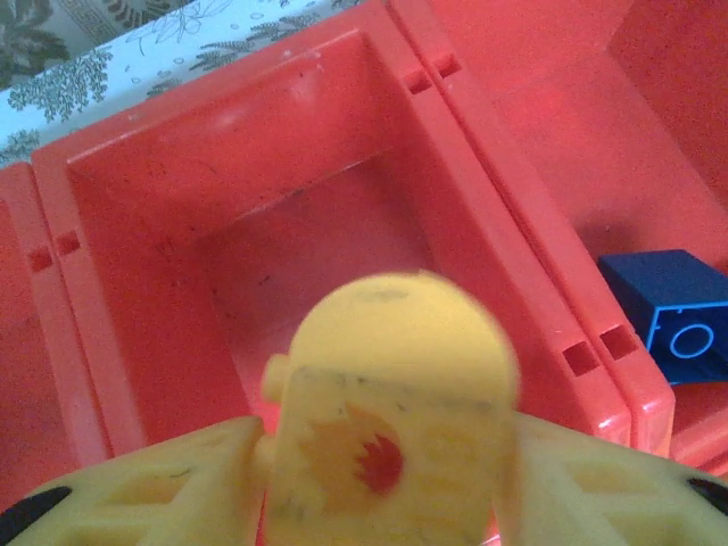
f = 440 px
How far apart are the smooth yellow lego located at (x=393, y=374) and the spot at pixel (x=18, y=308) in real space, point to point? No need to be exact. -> 19 centimeters
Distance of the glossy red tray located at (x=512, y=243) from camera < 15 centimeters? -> yes
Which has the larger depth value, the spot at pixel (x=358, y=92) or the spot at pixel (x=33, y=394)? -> the spot at pixel (x=33, y=394)
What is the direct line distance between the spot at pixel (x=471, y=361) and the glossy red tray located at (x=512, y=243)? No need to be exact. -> 5 centimeters
